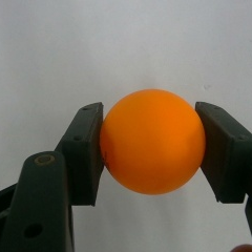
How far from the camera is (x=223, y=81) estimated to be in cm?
14.7

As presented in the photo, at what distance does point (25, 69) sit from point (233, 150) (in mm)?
132

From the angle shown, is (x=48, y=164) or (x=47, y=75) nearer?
(x=48, y=164)

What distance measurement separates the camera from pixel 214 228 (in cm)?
14.8

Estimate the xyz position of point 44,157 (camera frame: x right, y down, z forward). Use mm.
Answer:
(-26, 10, 74)

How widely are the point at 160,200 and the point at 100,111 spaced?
79mm

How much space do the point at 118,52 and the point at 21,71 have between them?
0.207 feet

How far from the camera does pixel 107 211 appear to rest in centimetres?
14.8

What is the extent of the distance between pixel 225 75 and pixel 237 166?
9.1cm

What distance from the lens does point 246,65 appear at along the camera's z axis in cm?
14.7

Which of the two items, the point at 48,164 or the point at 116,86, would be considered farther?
the point at 116,86

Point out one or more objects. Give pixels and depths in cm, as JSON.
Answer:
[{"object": "orange ball", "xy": [152, 147], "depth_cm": 7.6}]

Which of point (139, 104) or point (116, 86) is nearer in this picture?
point (139, 104)

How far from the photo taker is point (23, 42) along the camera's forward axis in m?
0.15

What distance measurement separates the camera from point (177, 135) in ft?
0.25

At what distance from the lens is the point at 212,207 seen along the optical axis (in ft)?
0.48

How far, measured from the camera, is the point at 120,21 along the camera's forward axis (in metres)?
0.15

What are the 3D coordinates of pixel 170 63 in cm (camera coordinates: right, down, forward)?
(2.9, -4.1, 14.7)
